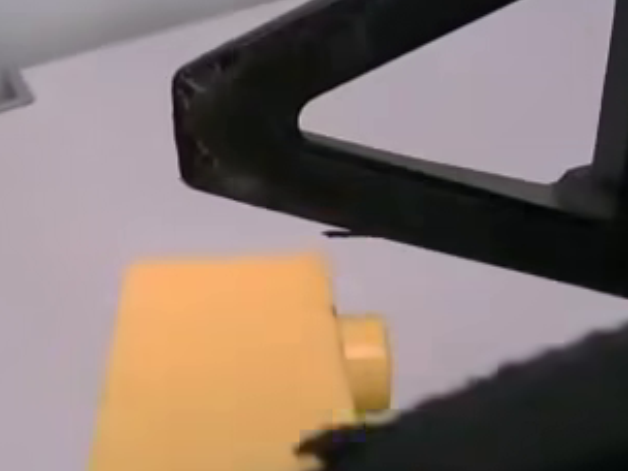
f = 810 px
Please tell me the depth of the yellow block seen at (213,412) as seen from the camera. About 6 cm.
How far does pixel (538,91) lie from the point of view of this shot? About 49 cm.
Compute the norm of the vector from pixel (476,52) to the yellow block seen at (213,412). About 48 cm.
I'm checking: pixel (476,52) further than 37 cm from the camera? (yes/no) Yes.
